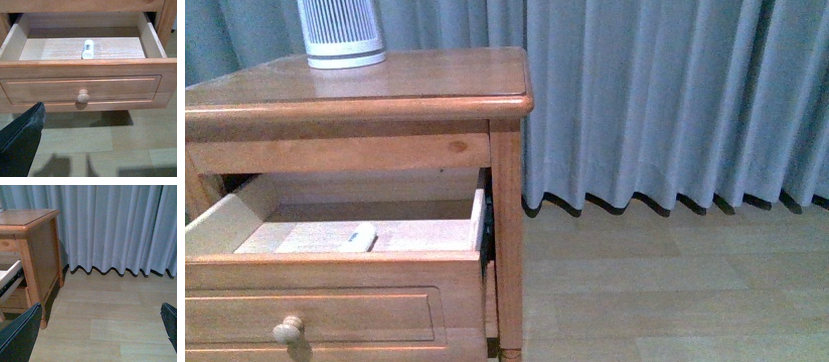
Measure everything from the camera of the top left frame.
The forward distance from the fingertips along the gripper's axis to the drawer near 79,82 is 8.0 inches.
The distance separating the medicine bottle near 87,48 from the fingertips is 14.3 inches.
